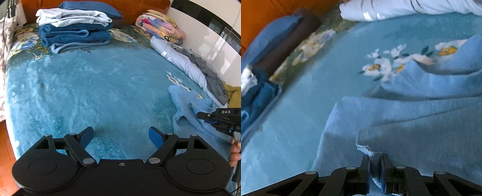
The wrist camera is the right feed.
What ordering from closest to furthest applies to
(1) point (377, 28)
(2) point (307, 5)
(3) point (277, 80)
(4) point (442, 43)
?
(4) point (442, 43) < (1) point (377, 28) < (3) point (277, 80) < (2) point (307, 5)

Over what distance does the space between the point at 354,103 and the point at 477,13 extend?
26.8 cm

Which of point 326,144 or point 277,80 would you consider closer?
point 326,144

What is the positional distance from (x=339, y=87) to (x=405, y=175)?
267 mm

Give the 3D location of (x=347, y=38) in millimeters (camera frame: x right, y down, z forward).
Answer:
(-41, -168, 497)

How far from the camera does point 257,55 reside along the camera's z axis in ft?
2.167

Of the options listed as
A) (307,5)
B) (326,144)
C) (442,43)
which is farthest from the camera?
(307,5)

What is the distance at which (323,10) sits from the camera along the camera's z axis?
990 millimetres

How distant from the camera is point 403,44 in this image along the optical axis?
323mm

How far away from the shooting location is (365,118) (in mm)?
191

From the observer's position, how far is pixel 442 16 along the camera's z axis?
31.8cm

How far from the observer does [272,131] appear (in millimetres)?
369

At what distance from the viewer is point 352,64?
1.222 ft

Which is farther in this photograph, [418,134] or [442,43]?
[442,43]

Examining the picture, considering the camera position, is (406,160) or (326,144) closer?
(406,160)

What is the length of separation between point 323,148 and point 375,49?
24.5 cm

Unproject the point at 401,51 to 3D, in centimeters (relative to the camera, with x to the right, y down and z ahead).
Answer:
(6.9, -8.1, 30.8)

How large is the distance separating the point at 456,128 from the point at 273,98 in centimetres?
47.1

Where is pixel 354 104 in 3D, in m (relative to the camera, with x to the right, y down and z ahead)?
(-0.008, 0.007, 0.213)

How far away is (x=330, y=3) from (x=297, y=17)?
1.197 feet

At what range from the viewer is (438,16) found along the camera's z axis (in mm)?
328

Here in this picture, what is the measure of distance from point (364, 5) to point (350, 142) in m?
0.397

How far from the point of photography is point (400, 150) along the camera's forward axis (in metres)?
0.145
